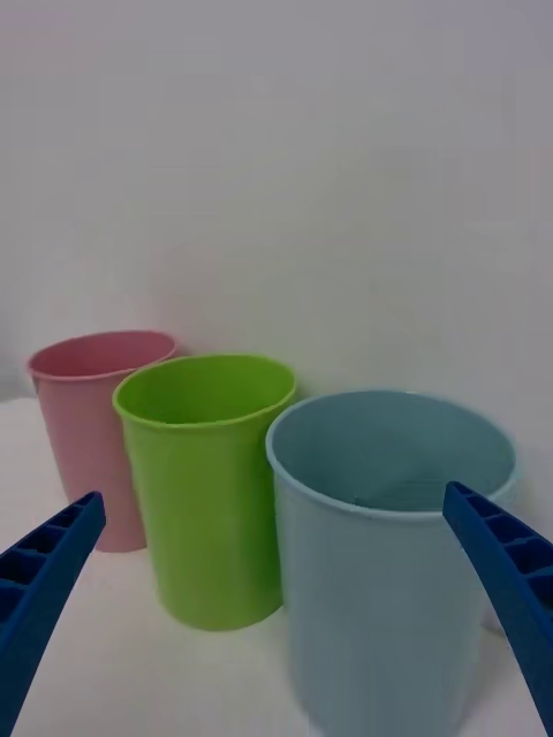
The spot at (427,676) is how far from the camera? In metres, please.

0.288 metres

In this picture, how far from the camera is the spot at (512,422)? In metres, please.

0.350 metres

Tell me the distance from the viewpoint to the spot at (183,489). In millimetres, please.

362 millimetres

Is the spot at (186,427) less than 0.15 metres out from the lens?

No

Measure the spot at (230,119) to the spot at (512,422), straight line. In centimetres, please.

36.7 centimetres

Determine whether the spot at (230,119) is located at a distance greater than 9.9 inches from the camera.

Yes

